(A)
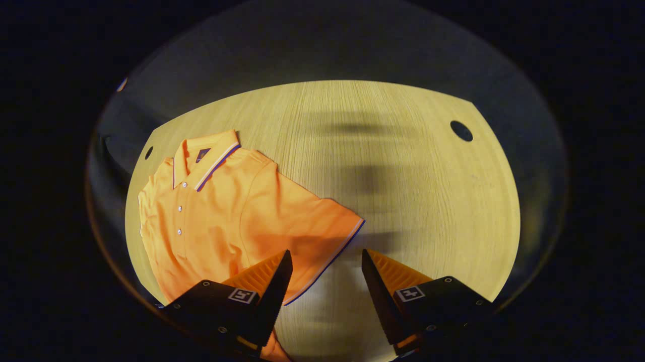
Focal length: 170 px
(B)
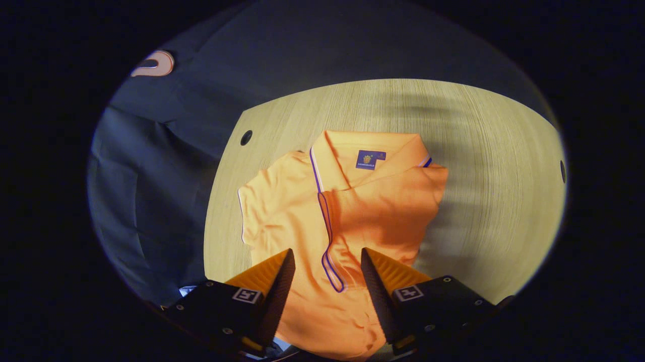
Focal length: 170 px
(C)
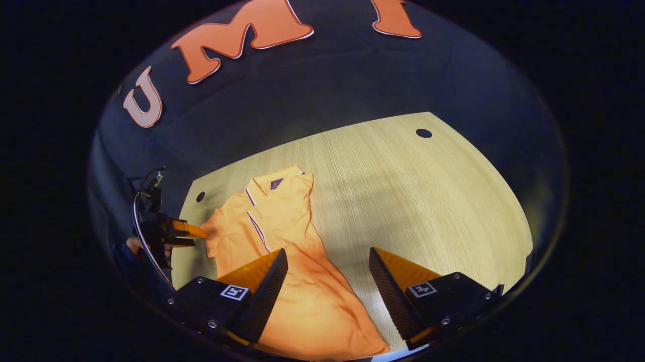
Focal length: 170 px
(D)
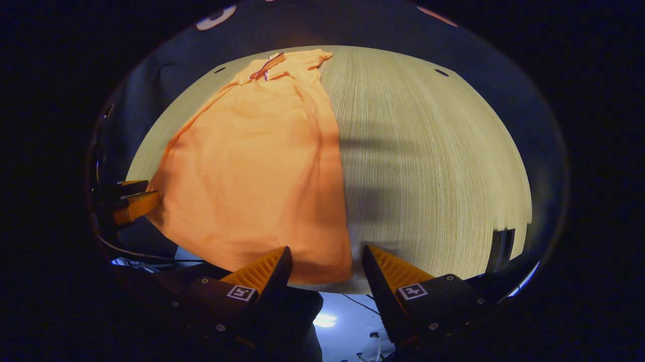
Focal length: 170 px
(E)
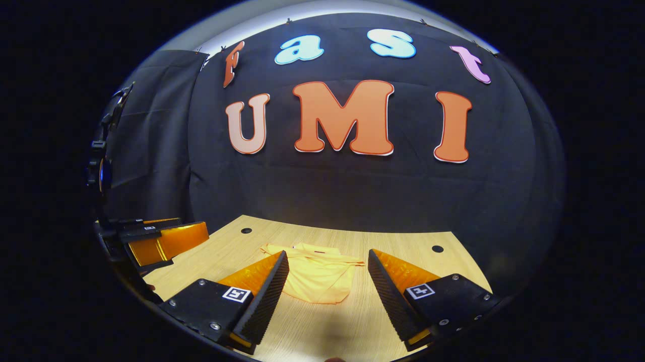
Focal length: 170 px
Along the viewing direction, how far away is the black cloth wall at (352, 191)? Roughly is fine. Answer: ~60 centimetres
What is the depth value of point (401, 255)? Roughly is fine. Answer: ~46 centimetres
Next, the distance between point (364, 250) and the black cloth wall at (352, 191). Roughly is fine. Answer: ~25 centimetres
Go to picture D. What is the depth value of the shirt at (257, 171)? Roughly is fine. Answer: ~16 centimetres
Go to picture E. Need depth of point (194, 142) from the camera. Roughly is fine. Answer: ~61 centimetres
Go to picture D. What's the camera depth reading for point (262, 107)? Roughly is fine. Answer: ~19 centimetres
